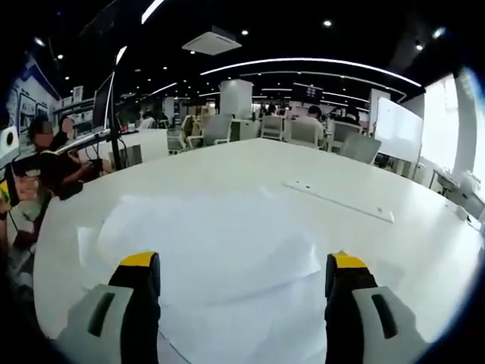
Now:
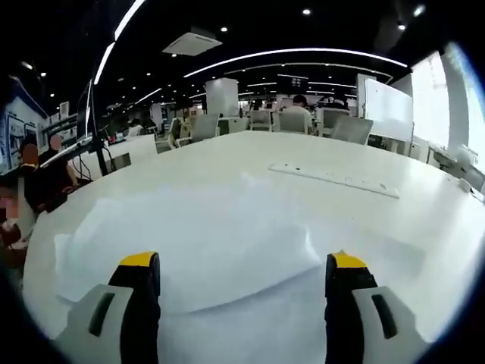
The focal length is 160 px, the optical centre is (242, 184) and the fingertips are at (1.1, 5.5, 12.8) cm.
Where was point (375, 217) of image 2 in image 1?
[370, 238]
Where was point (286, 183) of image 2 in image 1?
[296, 199]
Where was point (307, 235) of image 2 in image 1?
[312, 248]
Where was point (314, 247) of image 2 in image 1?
[317, 258]
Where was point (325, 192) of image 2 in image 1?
[330, 212]
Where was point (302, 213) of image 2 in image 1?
[309, 229]
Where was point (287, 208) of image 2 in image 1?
[297, 223]
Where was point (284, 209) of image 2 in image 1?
[295, 224]
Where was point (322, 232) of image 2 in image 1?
[324, 246]
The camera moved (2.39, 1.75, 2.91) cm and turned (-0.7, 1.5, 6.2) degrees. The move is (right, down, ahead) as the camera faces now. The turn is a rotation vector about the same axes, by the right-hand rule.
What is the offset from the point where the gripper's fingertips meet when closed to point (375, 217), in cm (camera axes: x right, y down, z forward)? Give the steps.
Match in image 1: (370, 238)
Lens distortion: too large to triangulate
Depth by eye ≈ 16.2 cm
Right of the camera ≈ 18.5 cm
Down from the camera ≈ 4.6 cm
Offset = (right, down, depth) - fingertips = (18.5, 4.6, 16.2) - (1.1, 5.5, 12.8) = (17.4, -0.9, 3.4) cm
Is that point where the fingertips would close? no
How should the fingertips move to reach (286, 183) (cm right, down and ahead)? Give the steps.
Match in image 1: (296, 199)
Lens distortion: small
Without the rotation = (296, 199) rotated by (0.7, -1.5, -6.2) degrees = (293, 191)
Disparity in y = 191 - 183 = 8 px, too small to triangulate
Depth by eye ≈ 27.2 cm
Right of the camera ≈ 7.7 cm
Down from the camera ≈ -0.2 cm
Offset = (right, down, depth) - fingertips = (7.7, -0.2, 27.2) - (1.1, 5.5, 12.8) = (6.6, -5.7, 14.4) cm
Is that point where the fingertips would close? no
